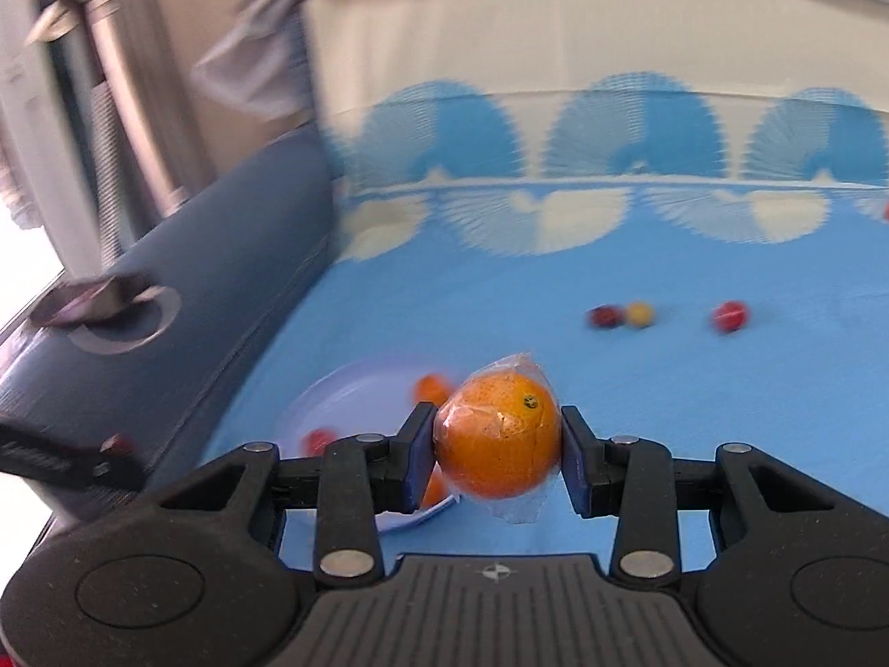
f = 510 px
Query: How much jaw opening does the orange-coloured fruit at pixel x=497, y=432 require?
Result: 1.2 in
Query: Pick the farther one: the red ball at pixel x=731, y=315 or the orange-coloured fruit at pixel x=497, y=432.
Result: the red ball
Query: At what distance from the camera does the plate appear?
Result: 18.6 in
